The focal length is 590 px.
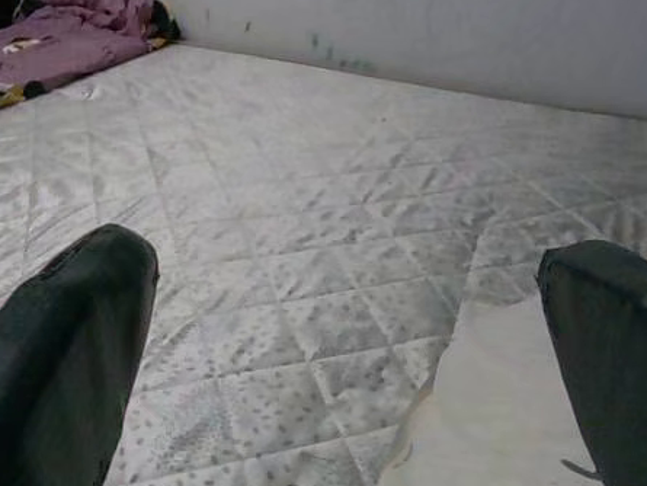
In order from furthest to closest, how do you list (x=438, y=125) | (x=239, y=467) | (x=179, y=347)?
(x=438, y=125)
(x=179, y=347)
(x=239, y=467)

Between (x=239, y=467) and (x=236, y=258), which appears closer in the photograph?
(x=239, y=467)

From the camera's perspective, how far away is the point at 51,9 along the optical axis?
158.5cm

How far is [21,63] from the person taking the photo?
130.4 centimetres

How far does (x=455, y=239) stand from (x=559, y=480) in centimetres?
50.9

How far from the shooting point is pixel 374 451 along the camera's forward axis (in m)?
0.53

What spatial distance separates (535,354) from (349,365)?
0.760 feet

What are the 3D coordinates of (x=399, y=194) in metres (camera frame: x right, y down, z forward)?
(0.114, -0.074, 0.907)

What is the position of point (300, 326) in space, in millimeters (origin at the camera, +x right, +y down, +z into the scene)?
(-26, 92, 658)

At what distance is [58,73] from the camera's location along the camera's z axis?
1263mm

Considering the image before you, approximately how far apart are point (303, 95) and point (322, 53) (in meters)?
0.22

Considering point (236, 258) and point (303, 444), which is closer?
point (303, 444)

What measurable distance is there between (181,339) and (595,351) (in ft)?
1.93

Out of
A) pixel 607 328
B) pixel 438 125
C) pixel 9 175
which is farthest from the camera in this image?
pixel 438 125

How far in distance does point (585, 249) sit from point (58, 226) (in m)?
0.82

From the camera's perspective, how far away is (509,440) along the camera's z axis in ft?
1.14

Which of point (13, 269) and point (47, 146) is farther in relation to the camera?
point (47, 146)

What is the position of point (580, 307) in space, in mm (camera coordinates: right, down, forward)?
(39, 10, 91)

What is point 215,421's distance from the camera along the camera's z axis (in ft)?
1.80

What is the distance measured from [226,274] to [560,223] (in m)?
0.48

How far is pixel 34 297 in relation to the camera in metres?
0.07

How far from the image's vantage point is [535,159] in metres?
1.01

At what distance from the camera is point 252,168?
96.5 cm
